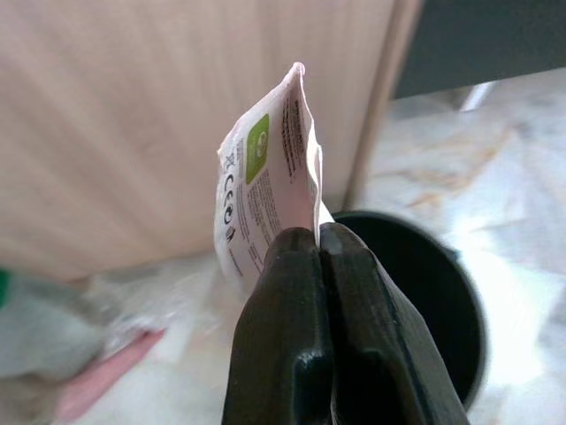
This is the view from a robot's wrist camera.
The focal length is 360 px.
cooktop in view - No.
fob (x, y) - No fob in this image.
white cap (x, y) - No white cap visible.
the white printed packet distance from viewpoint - 14.4 cm.
